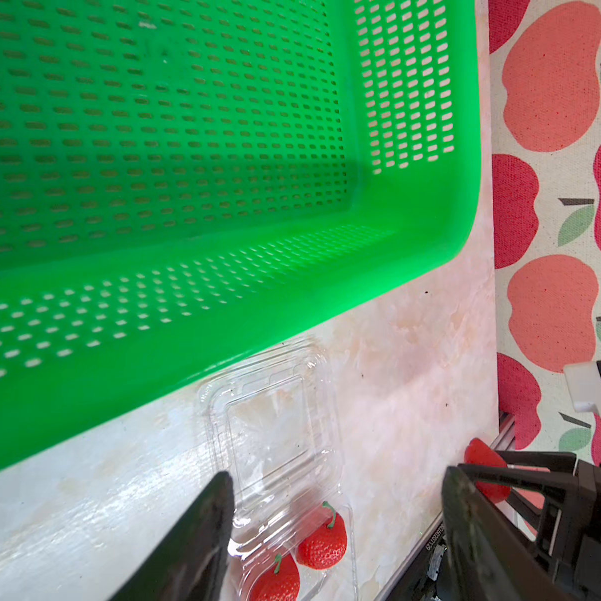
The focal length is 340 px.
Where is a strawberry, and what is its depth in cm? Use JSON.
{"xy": [320, 552], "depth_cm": 24.7}
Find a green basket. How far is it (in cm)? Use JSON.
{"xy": [150, 180], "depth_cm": 18.0}
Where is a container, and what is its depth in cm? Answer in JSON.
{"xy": [267, 401], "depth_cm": 24.5}
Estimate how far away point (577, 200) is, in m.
0.509
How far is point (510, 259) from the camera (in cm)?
59.4
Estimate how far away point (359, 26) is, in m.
0.267
